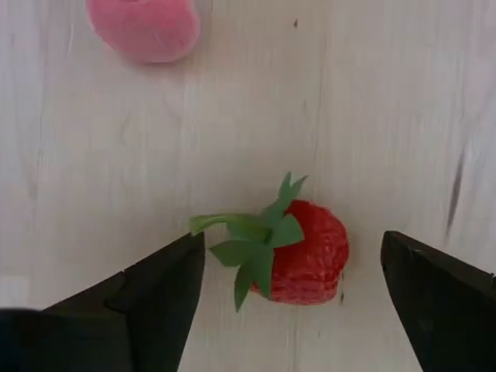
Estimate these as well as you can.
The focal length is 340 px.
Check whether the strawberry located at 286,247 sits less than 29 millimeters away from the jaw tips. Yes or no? yes
